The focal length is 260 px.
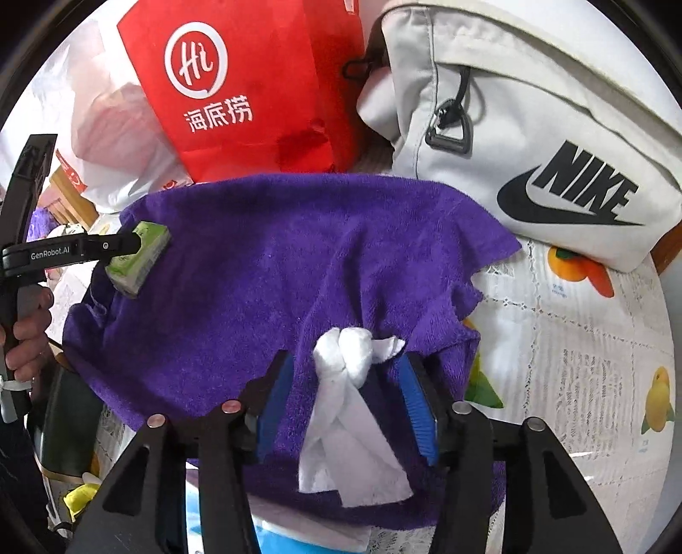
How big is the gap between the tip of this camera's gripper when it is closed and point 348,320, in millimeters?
31

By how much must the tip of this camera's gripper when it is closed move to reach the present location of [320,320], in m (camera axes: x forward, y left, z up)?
(0.029, 0.017, 0.018)

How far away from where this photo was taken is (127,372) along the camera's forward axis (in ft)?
0.506

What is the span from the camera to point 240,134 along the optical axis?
204 mm

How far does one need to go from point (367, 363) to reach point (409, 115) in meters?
0.179

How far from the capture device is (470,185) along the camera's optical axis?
16.3 cm

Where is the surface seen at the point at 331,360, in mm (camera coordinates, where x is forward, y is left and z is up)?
(124, 7, -34)

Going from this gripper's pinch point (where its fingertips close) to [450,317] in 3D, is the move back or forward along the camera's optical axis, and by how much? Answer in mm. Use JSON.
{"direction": "back", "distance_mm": 21}

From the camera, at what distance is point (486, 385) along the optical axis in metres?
0.135

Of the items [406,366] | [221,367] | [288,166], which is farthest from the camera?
[288,166]

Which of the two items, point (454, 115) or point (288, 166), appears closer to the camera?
point (454, 115)

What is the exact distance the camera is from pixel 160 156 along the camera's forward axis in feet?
0.847

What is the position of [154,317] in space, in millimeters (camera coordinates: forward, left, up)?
(180, 164, -24)

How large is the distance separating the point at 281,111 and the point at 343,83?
6.1cm

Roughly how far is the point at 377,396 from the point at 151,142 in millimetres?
391

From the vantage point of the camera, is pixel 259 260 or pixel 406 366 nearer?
pixel 406 366

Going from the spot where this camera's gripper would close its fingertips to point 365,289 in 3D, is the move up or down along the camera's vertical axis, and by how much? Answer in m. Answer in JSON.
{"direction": "up", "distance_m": 0.037}

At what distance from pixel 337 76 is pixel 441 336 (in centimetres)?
21.3

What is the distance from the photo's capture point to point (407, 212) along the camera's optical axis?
0.177 m

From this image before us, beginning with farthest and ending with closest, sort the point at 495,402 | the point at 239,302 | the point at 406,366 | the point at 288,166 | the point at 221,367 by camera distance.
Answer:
the point at 288,166 → the point at 239,302 → the point at 221,367 → the point at 495,402 → the point at 406,366

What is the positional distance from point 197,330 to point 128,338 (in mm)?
86

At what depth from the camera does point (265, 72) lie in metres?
0.144

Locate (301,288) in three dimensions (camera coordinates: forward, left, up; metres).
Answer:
(0.177, 0.030, 0.001)

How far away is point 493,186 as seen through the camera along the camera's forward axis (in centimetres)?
15.4

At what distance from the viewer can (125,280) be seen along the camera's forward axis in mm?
179

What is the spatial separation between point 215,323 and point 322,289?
0.268 feet
